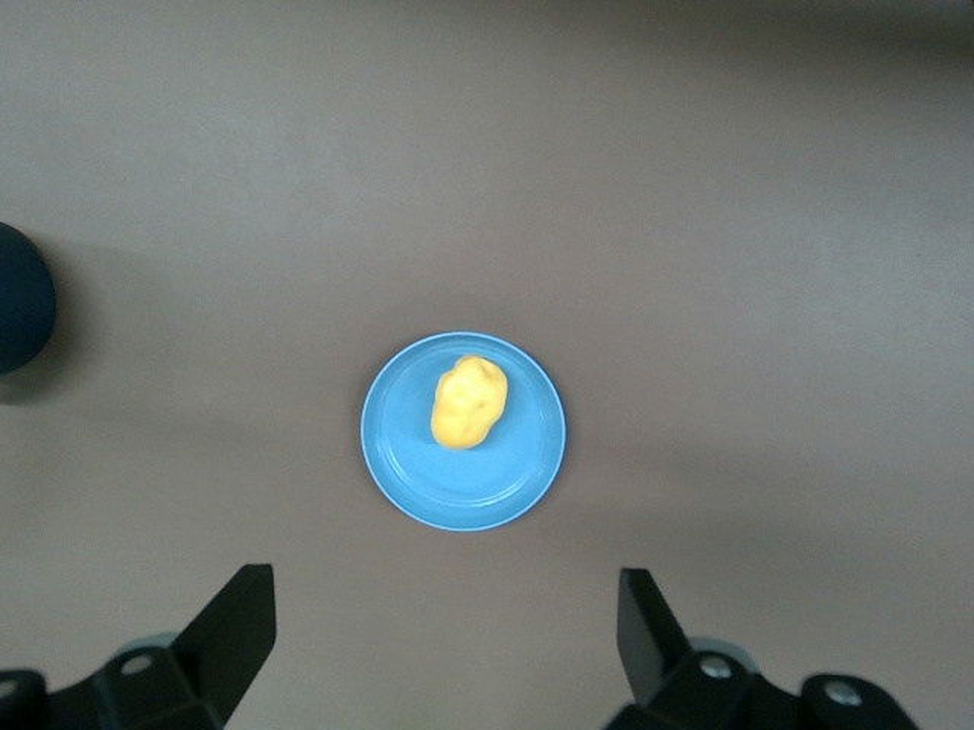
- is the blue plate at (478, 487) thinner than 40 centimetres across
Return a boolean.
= True
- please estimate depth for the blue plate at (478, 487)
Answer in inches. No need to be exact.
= 24
